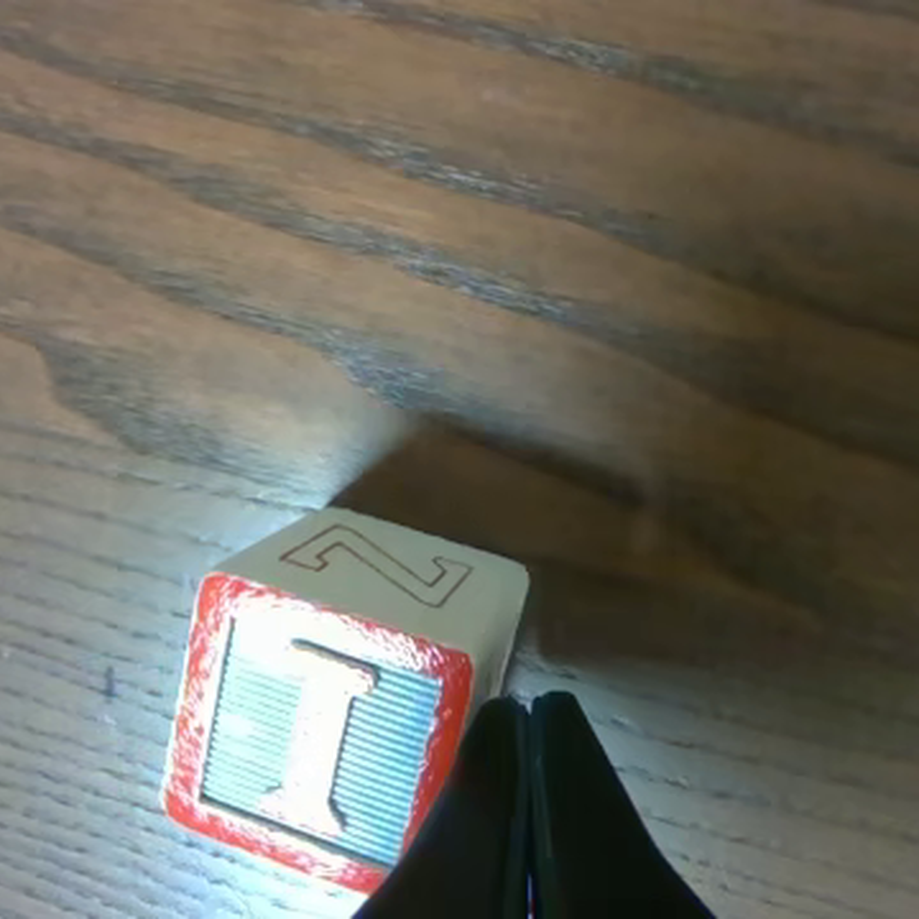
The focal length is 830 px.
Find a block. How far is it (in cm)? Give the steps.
Position in the image: (358, 616)
Edges: (189, 650), (459, 733)
Span in pixels = sqrt((459 - 189)^2 + (733 - 650)^2) = 282 px
Actual span: about 2.9 cm
Distance from the camera = focal length * actual span / span in pixels = 830 * 2.9 / 282 = 8.5 cm
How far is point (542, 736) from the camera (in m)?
0.08
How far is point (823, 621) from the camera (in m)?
0.10
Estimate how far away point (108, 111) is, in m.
0.11
